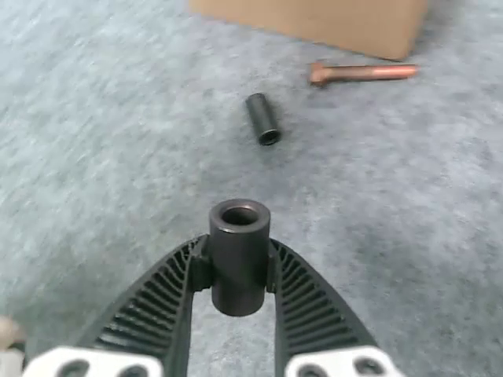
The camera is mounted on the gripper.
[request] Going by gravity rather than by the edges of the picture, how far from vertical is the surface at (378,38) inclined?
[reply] 1°
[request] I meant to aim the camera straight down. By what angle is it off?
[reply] 23°
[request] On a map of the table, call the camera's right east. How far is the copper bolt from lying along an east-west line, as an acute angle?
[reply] 4°
